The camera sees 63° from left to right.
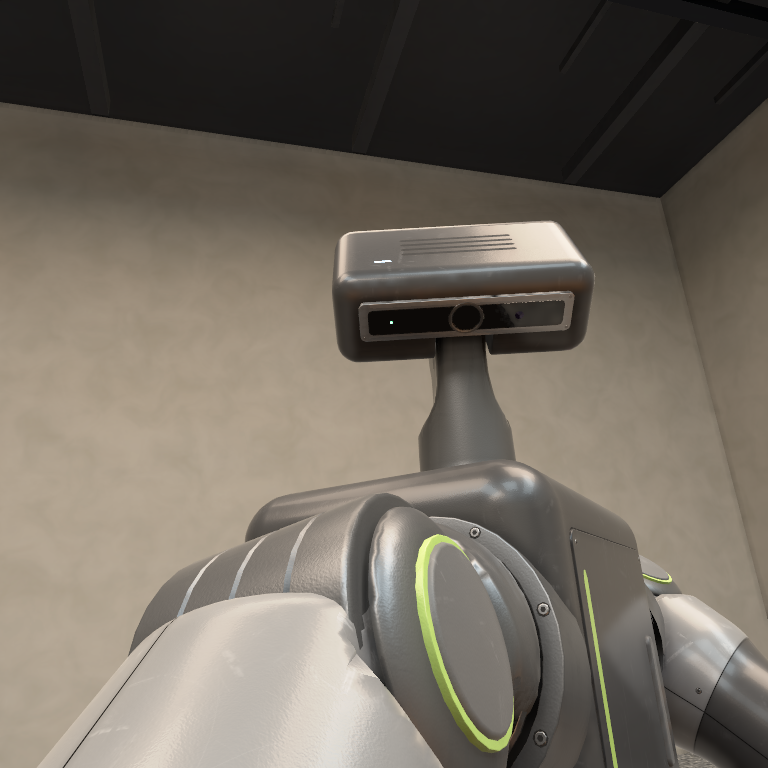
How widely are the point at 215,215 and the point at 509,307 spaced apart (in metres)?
6.736

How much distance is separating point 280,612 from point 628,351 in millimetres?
7940

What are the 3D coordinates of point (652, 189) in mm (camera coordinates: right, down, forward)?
(3644, -2639, 8425)

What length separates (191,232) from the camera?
21.299 ft

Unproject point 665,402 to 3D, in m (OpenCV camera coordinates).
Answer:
(3.344, 0.220, 7.375)

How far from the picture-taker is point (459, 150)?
7.497 meters

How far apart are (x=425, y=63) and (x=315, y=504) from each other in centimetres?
681.5

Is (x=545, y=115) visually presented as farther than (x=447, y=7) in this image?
Yes

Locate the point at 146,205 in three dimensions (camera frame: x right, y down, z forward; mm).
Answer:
(-2472, -1858, 6463)

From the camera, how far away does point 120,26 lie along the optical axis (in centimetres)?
570.6

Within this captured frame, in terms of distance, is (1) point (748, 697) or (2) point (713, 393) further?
(2) point (713, 393)

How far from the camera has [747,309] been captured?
23.382 ft

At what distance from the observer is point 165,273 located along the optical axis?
625.2cm

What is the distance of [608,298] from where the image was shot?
771.2cm

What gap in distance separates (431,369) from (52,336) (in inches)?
240.39

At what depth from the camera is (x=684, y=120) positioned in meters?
7.241

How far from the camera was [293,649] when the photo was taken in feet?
0.465

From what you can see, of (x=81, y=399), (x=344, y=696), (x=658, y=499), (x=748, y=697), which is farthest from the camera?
(x=658, y=499)

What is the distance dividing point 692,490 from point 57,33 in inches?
314.59

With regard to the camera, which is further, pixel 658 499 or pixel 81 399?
pixel 658 499

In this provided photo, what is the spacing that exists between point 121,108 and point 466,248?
7.357m

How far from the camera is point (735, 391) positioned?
724.1 cm

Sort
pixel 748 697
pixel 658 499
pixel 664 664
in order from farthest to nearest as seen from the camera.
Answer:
1. pixel 658 499
2. pixel 664 664
3. pixel 748 697
